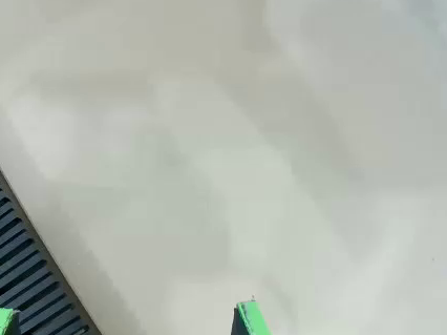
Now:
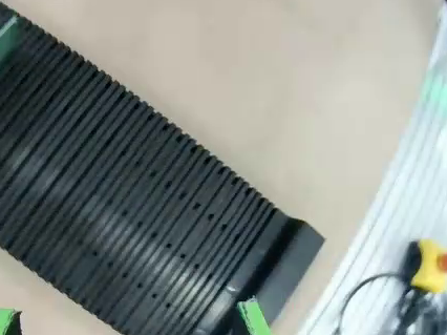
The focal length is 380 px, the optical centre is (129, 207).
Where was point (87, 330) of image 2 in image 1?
out of view
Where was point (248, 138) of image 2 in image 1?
out of view
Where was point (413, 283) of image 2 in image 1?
out of view
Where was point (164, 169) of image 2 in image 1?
out of view
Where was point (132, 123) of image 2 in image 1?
[50, 329]
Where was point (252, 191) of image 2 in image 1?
out of view
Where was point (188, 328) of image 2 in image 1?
out of view
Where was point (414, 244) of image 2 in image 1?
out of view
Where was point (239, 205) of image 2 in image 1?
out of view
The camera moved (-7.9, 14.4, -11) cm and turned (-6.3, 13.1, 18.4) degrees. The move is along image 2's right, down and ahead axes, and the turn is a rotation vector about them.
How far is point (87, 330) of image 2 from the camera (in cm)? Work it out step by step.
Same point in image 1: out of view, so can't triangulate
Depth by eye ≈ 32.9 cm
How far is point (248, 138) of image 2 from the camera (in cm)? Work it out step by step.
Same point in image 1: out of view, so can't triangulate
Depth by eye ≈ 36.1 cm
